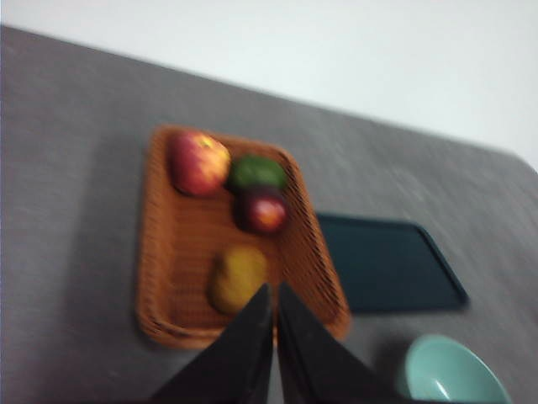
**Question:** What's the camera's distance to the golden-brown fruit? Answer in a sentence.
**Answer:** That's 14 inches.

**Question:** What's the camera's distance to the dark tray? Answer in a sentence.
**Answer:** That's 21 inches.

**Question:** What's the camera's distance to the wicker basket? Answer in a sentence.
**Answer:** That's 15 inches.

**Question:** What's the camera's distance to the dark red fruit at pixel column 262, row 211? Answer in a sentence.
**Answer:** That's 17 inches.

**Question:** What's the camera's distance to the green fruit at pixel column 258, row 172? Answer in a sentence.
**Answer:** That's 19 inches.

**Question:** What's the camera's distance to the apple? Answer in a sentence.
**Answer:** That's 17 inches.

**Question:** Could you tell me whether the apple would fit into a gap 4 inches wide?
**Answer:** Yes.

